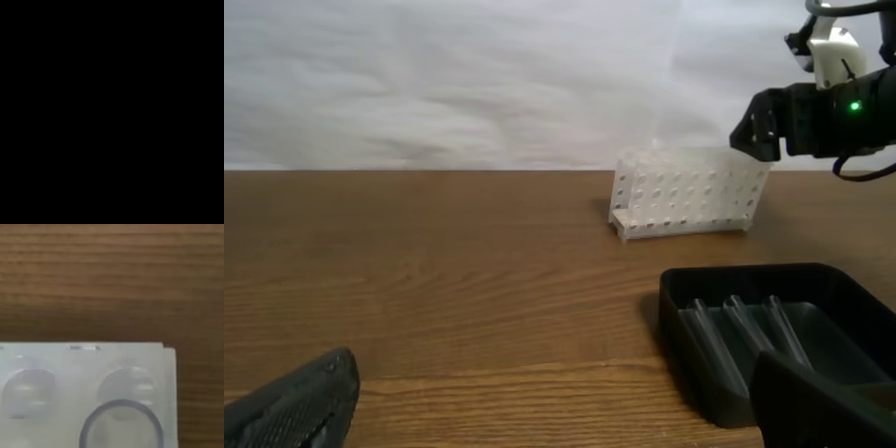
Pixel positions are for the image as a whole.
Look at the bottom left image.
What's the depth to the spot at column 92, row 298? 10.0 in
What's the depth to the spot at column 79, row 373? 5.3 in
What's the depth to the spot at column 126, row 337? 9.4 in
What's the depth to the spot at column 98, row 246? 10.6 in
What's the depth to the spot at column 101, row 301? 9.9 in
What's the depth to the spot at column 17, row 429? 5.1 in
